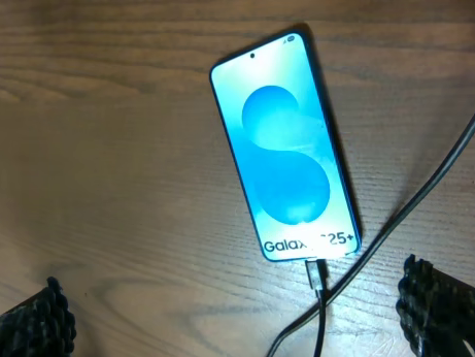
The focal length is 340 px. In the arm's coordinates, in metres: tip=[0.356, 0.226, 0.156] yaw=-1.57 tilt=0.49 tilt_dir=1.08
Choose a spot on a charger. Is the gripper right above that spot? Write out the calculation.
Charger: at (453, 155)
Where the gripper would land: (319, 193)
Error right in the picture ≈ 0.076 m
Error up in the picture ≈ 0.031 m
Picture right, in the arm's axes = (cos(yaw), sin(yaw)) = (cos(-1.57), sin(-1.57)) = (0.001, -1.000)
Picture up, in the arm's axes = (-sin(yaw), cos(yaw)) = (1.000, 0.001)
Move = error right × picture right + error up × picture up = 0.076 × (0.001, -1.000) + 0.031 × (1.000, 0.001) = (0.031, -0.076) m
Goal = tip + move = (0.356, 0.226) + (0.031, -0.076) = (0.387, 0.150) m
Distance to move = √(0.031² + (-0.076)²) = 0.082 m
Lined up (within 0.02 m)? 0.082 ≥ 0.02, so no
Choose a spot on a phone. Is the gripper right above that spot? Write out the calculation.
Phone: at (285, 155)
Where the gripper would land: (319, 193)
Error right in the picture ≈ -0.025 m
Error up in the picture ≈ 0.026 m
Picture right, in the arm's axes = (cos(yaw), sin(yaw)) = (cos(-1.57), sin(-1.57)) = (0.001, -1.000)
Picture up, in the arm's axes = (-sin(yaw), cos(yaw)) = (1.000, 0.001)
Move = error right × picture right + error up × picture up = -0.025 × (0.001, -1.000) + 0.026 × (1.000, 0.001) = (0.026, 0.025) m
Goal = tip + move = (0.356, 0.226) + (0.026, 0.025) = (0.382, 0.251) m
Distance to move = √(0.026² + 0.025²) = 0.036 m
Lined up (within 0.02 m)? 0.036 ≥ 0.02, so no
